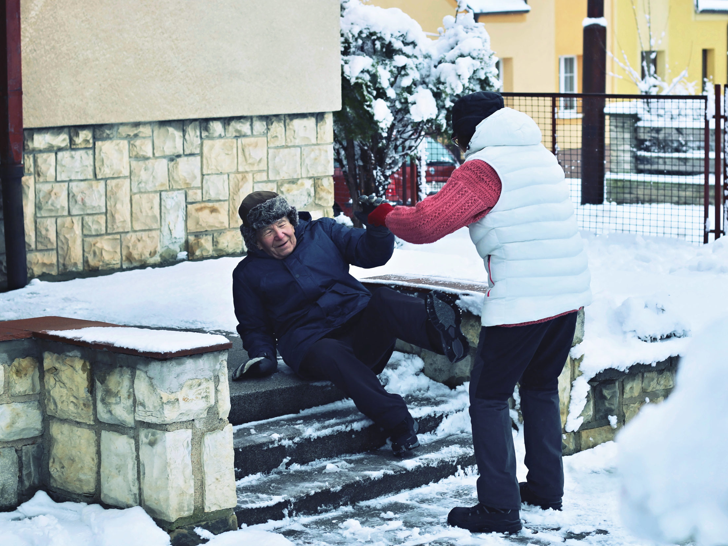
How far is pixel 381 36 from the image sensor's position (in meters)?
9.08

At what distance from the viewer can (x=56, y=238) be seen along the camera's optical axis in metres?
6.16

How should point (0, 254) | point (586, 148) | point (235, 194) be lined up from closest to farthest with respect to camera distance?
point (0, 254), point (235, 194), point (586, 148)

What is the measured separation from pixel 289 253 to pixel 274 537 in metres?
1.38

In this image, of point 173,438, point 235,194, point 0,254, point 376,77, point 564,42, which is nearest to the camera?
point 173,438

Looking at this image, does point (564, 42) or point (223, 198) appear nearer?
point (223, 198)

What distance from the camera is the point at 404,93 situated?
9.09 m

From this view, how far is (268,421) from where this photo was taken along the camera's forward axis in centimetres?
427

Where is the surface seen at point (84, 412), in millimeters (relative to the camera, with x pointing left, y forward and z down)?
(983, 3647, 491)

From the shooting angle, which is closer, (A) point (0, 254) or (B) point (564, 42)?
(A) point (0, 254)

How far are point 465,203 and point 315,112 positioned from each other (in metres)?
4.00

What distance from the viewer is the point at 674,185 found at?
11091 mm

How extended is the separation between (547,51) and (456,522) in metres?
19.6

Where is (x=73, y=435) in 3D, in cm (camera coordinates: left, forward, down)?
(103, 369, 58)

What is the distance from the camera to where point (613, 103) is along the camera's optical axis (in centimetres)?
1266

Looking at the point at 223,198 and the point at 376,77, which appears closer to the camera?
the point at 223,198

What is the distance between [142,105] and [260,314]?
2.46 m

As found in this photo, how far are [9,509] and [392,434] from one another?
59.1 inches

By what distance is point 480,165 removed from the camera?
3592mm

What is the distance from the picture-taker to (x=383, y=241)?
4.22m

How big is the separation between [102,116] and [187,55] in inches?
28.9

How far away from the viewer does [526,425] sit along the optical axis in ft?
12.9

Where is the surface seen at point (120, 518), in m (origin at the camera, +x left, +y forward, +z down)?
(0.81, 3.45, 0.82)
